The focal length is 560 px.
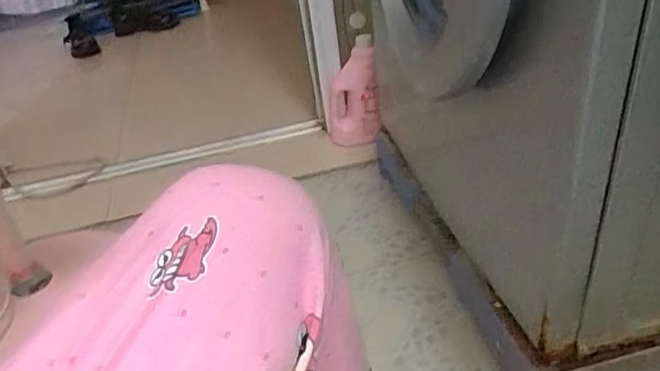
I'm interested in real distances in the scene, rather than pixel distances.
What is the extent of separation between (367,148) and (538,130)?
1.152 feet

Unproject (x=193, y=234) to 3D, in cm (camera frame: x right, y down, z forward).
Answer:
(-7.1, 2.6, 29.4)

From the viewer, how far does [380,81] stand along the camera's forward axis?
1.126m

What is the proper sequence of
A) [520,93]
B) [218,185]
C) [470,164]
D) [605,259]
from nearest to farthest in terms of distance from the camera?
1. [218,185]
2. [605,259]
3. [520,93]
4. [470,164]

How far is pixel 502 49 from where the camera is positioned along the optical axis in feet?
2.205

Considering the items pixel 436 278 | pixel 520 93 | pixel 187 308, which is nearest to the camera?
pixel 187 308

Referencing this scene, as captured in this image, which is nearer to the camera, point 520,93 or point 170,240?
point 170,240

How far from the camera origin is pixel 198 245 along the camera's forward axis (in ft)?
0.952

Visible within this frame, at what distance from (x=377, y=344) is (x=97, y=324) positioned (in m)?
0.547

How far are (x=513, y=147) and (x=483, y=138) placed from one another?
0.206 feet

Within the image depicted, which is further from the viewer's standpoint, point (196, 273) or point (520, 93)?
point (520, 93)

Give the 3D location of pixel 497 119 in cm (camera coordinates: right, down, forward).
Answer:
(32.8, -12.9, 109.3)

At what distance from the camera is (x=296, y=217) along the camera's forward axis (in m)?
0.314

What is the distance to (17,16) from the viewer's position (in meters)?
2.031

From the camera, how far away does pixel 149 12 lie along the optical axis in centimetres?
205.6

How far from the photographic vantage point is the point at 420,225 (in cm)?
93.0

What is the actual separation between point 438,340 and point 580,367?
20.1 cm

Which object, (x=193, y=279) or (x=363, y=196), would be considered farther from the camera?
(x=363, y=196)

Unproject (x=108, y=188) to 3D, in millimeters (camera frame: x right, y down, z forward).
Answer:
(-456, 5, 1169)

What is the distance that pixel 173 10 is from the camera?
6.485 ft

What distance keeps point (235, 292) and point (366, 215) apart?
0.720 meters

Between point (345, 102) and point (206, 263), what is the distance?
3.105 feet

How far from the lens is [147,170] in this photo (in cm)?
116.5
